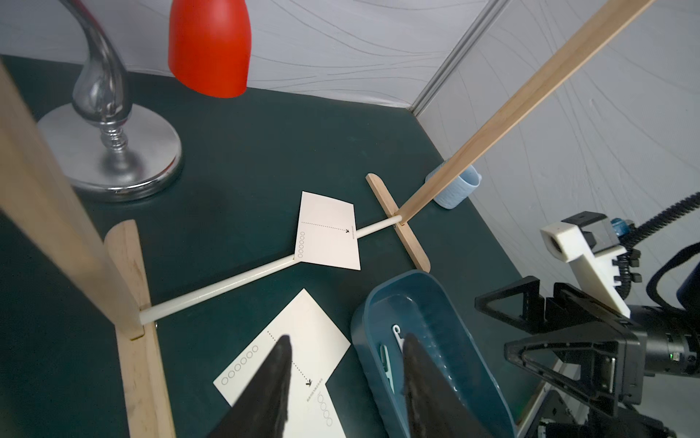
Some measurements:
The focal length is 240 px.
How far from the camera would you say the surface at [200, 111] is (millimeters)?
425 mm
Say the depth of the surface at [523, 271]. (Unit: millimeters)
663 mm
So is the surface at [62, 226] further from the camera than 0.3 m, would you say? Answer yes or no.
no
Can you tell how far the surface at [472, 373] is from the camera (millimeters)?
356 mm
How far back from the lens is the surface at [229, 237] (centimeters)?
34 cm
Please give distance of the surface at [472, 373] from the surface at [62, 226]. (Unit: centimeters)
45 cm
